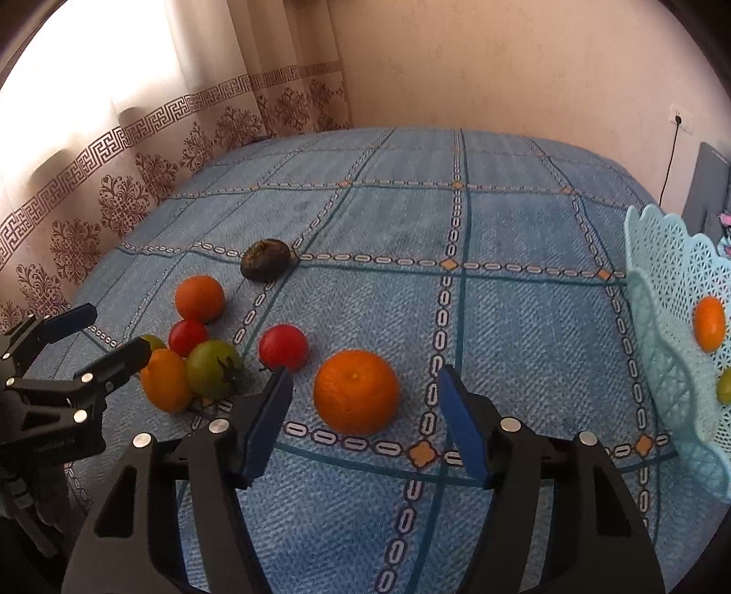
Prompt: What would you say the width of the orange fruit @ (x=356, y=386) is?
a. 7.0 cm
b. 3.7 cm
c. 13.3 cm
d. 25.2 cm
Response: b

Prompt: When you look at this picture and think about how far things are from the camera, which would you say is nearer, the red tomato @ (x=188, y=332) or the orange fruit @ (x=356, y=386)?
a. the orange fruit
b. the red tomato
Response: a

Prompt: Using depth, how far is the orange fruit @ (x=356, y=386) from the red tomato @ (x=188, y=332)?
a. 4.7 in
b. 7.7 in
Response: a

